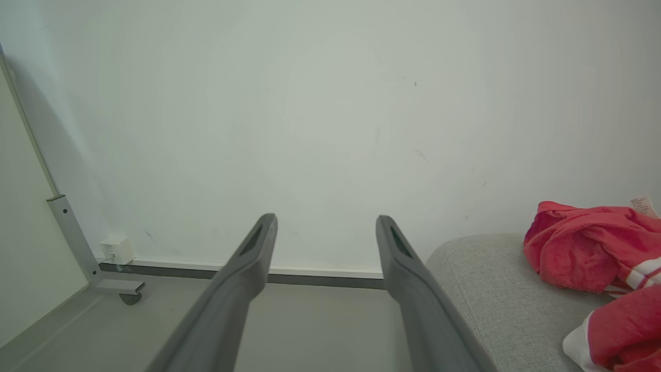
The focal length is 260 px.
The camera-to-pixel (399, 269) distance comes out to 8.4 cm.
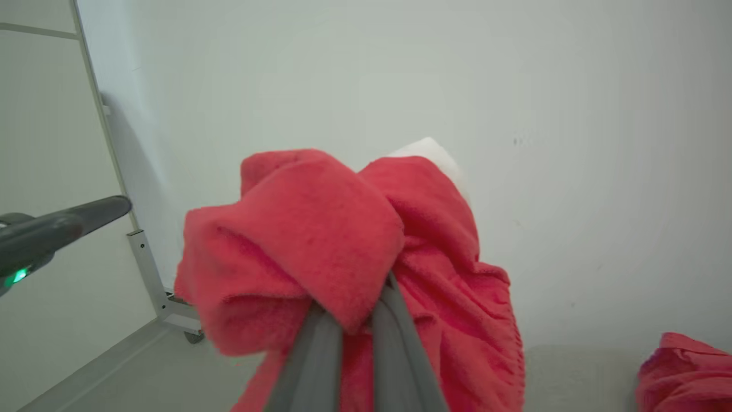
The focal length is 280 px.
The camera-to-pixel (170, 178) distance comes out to 89.7 cm.
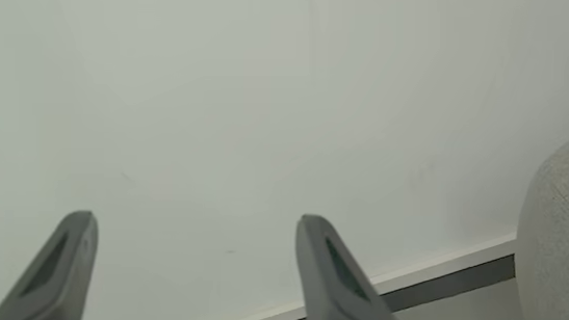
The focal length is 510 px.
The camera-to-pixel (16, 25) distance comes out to 60.3 cm.
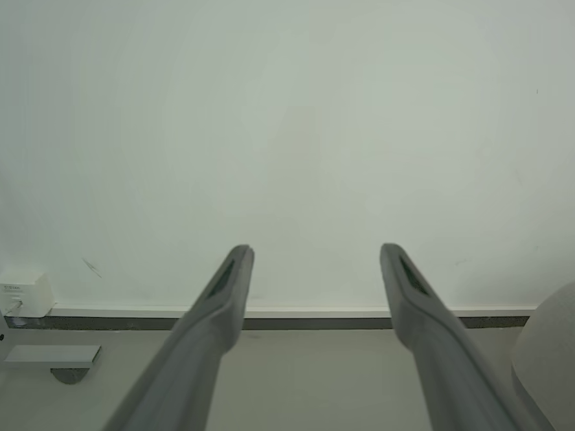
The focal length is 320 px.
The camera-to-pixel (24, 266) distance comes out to 68.7 cm.
